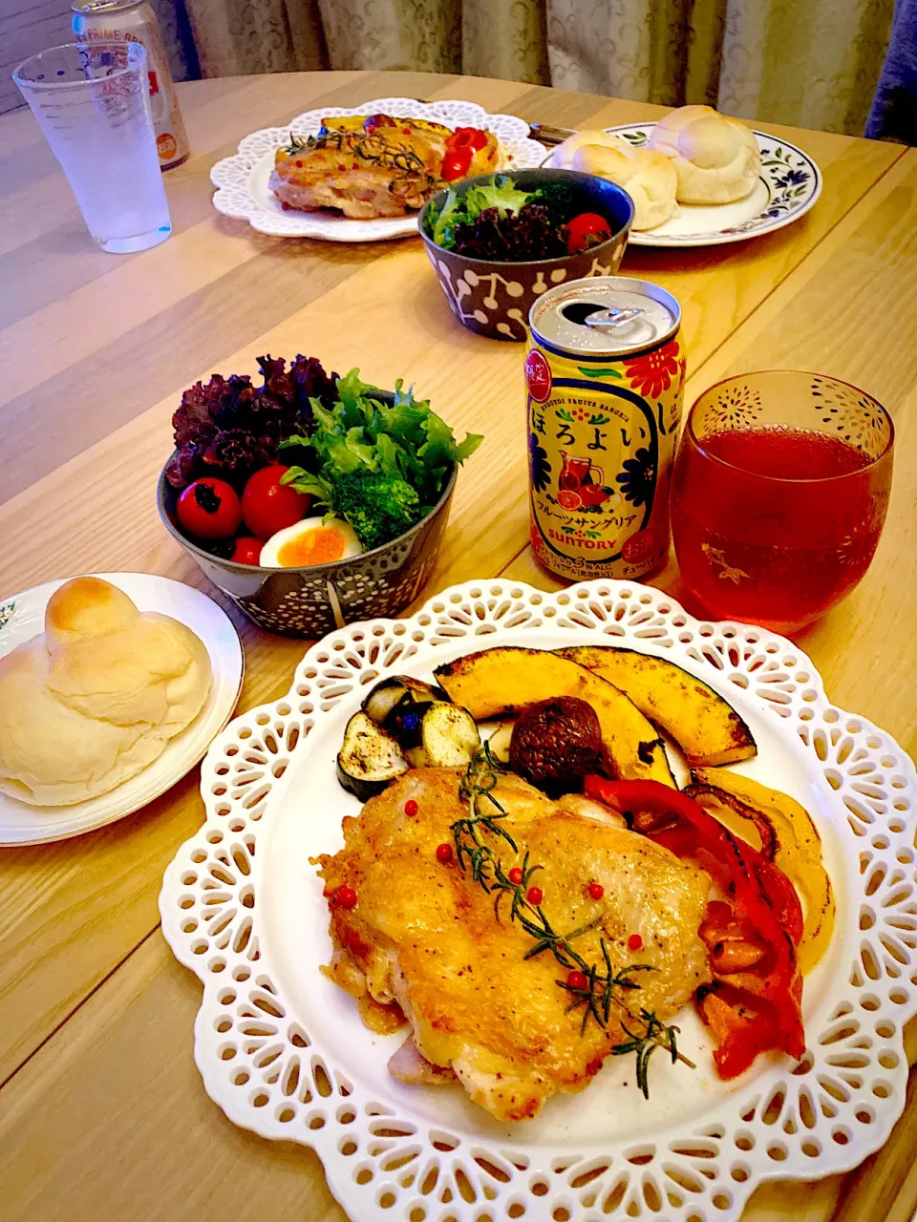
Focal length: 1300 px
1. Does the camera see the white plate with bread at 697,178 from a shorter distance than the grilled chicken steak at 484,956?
no
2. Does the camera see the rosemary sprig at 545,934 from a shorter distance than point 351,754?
yes
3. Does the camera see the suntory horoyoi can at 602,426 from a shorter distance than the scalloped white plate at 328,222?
yes
